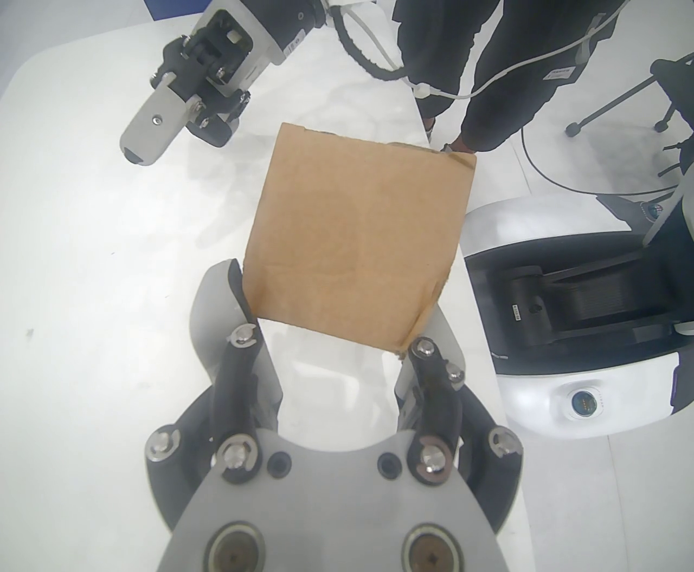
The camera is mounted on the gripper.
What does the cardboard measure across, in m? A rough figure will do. 0.08 meters
